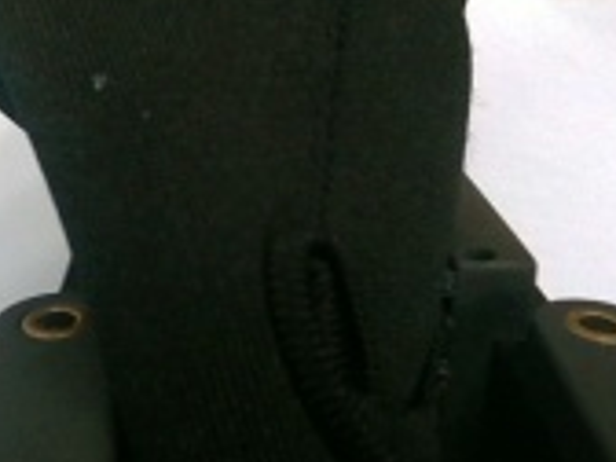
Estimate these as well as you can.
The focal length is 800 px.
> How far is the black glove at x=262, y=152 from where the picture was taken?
Approximately 2.8 inches
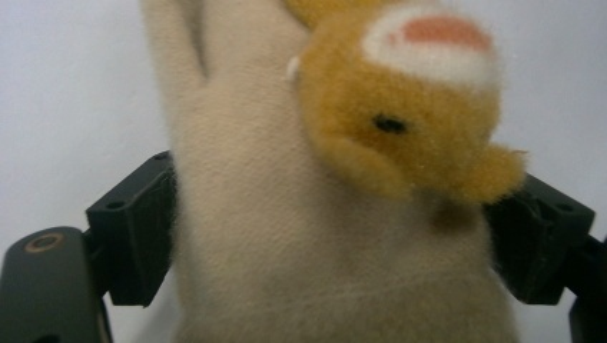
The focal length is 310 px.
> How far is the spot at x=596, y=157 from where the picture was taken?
Approximately 4.4 inches
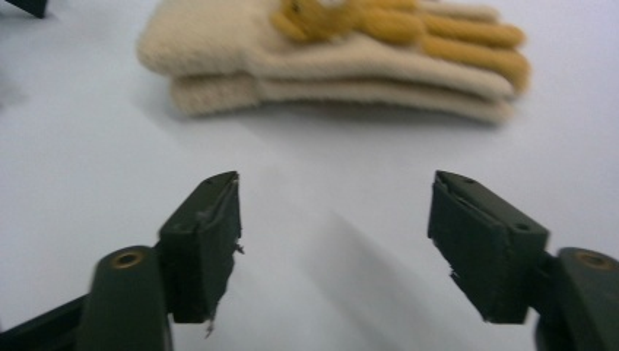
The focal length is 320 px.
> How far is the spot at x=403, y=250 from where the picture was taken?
Approximately 5.4 inches
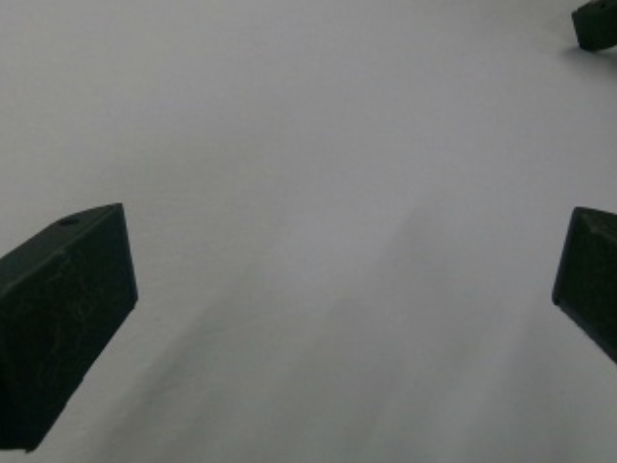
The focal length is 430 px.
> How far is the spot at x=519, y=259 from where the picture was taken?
Approximately 5.8 inches
